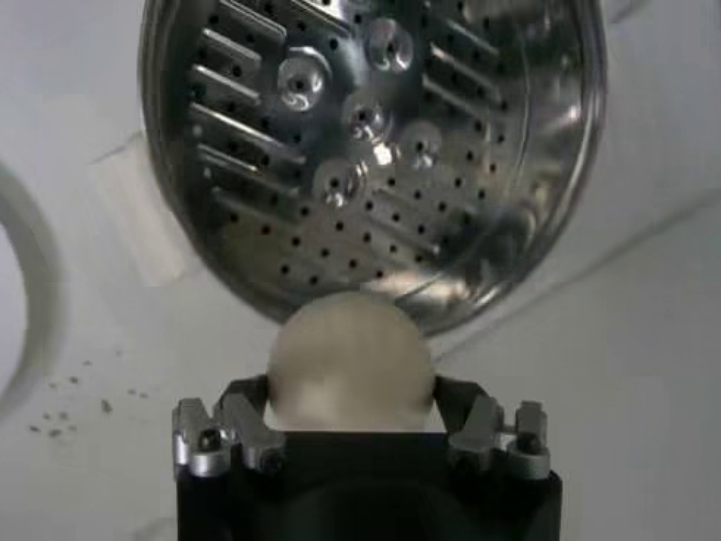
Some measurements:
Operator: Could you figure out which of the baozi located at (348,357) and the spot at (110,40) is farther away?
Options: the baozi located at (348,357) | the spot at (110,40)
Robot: the spot at (110,40)
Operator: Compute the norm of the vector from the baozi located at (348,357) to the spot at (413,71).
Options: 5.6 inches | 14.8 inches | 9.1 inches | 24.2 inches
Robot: 9.1 inches
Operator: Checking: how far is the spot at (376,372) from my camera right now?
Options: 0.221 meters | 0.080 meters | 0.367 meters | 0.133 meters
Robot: 0.221 meters
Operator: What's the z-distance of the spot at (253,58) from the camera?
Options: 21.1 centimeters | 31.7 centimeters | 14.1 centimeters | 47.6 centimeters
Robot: 31.7 centimeters
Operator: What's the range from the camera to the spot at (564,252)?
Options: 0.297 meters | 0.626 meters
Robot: 0.626 meters
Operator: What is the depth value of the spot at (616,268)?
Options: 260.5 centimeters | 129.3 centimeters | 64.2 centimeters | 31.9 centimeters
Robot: 64.2 centimeters
